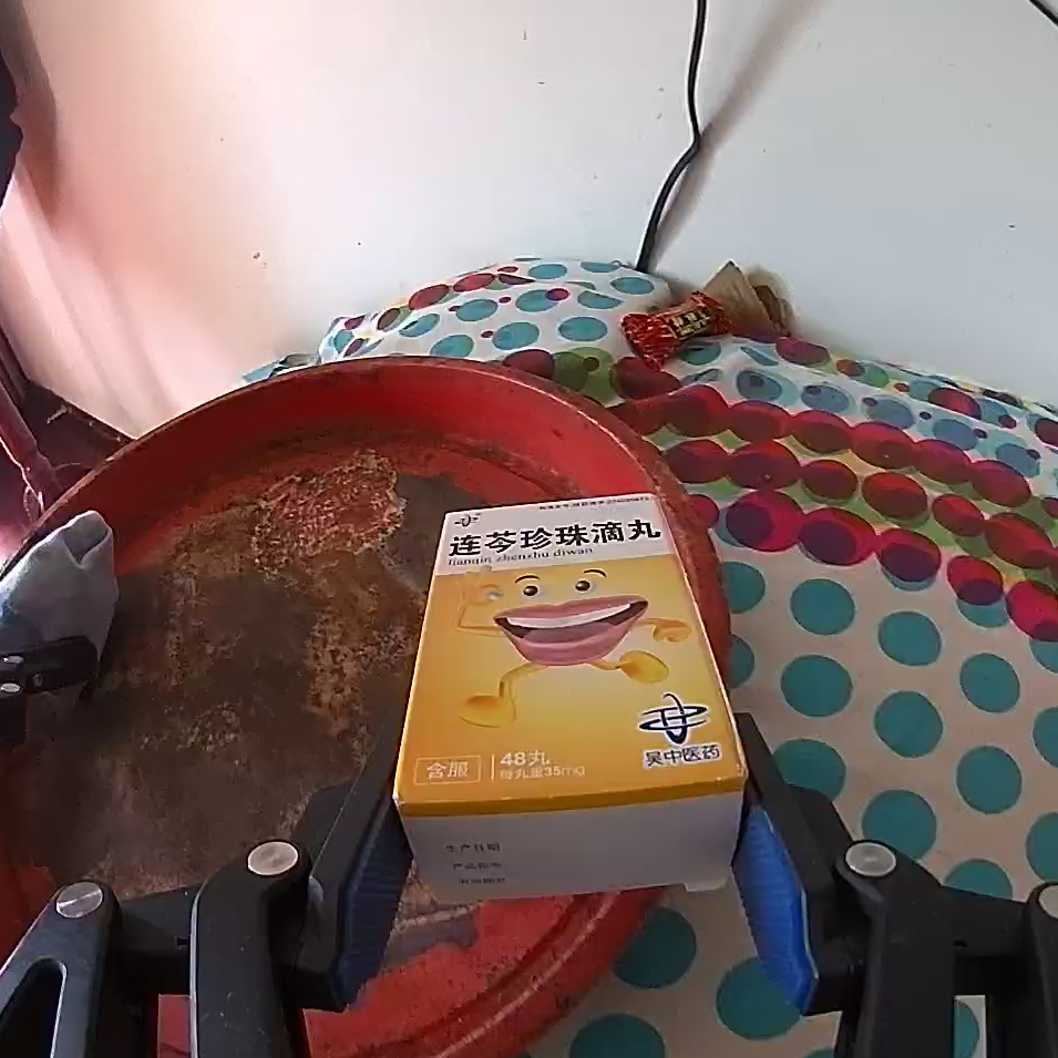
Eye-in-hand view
Where is the big worn red tray located at [274, 524] vertically in the frame compared to the box located at [569, 743], up or down?
Answer: up
In the photo, is the box located at [569, 743] right or left of the big worn red tray located at [274, 524]?
Answer: right
Is the box located at [569, 743] less than 20mm wide? True or false?
Answer: false
Which is it for the box located at [569, 743] to reach the big worn red tray located at [274, 524]: farther from the camera, or closer to it?
Answer: farther
